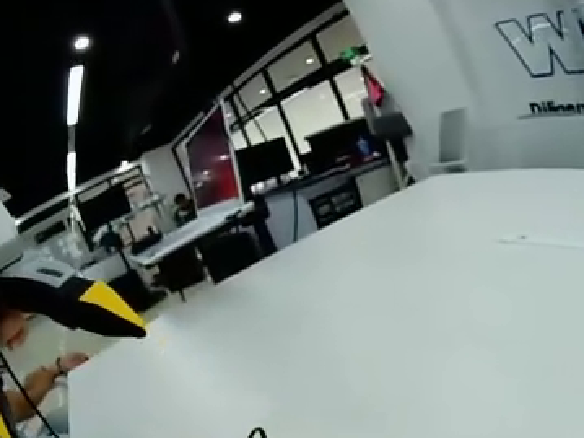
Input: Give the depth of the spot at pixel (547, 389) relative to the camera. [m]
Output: I'd estimate 0.16 meters.
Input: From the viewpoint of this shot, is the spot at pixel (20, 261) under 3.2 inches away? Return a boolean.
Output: false
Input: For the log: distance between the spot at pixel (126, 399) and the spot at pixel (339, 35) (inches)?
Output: Just about 147 inches.
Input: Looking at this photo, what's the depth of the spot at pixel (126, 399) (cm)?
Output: 31 centimeters, roughly.
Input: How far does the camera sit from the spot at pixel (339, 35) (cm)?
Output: 327 centimeters, roughly.
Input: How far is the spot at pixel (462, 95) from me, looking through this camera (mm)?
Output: Close to 1866 millimeters.
